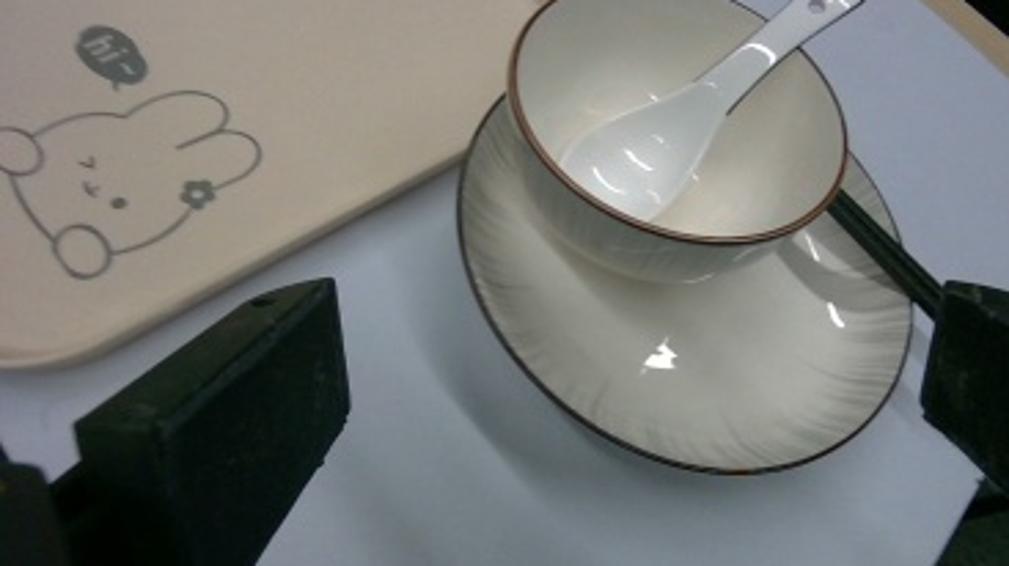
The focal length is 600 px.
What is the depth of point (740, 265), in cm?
19.2
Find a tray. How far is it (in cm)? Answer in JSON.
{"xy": [254, 78], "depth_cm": 23.8}
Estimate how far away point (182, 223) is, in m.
0.203
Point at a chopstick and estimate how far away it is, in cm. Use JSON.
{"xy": [892, 256], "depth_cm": 23.5}
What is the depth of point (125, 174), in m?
0.207
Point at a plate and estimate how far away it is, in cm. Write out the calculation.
Position in the image: (729, 372)
Endpoints: (460, 243), (893, 388)
Span in the image = √((893 - 460)² + (388 - 243)²) = 457 px
Actual span ≈ 16.1 cm
Distance = focal length · actual span / span in the image = 600 · 16.1 / 457 = 21.1 cm
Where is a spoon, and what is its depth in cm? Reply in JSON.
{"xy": [633, 160], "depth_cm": 22.6}
